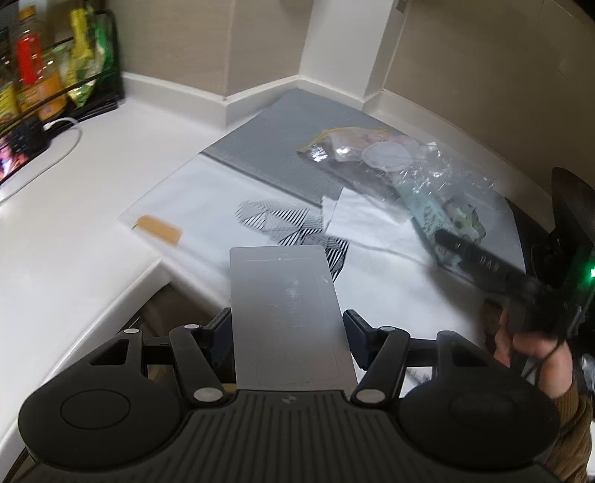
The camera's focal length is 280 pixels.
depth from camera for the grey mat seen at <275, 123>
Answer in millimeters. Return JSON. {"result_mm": 422}
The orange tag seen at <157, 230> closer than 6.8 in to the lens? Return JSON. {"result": false}
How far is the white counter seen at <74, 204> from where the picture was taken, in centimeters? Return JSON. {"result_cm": 27.8}
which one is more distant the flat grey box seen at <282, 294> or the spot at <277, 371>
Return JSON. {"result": "flat grey box seen at <282, 294>"}
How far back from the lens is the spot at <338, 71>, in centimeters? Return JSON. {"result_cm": 46.8}
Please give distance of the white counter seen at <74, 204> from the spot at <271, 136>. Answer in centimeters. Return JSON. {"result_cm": 30.4}
